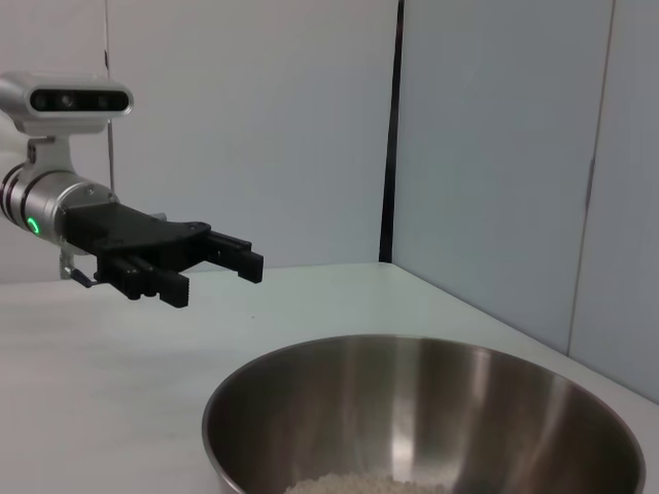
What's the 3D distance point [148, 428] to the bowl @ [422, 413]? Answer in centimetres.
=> Approximately 21 centimetres.
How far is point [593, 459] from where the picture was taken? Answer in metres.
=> Approximately 0.34 metres.
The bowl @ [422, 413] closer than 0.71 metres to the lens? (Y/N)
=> Y.
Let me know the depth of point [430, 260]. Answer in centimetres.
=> Approximately 90 centimetres.
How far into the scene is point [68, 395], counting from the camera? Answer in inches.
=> Approximately 21 inches.
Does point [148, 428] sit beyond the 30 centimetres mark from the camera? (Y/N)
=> Y.
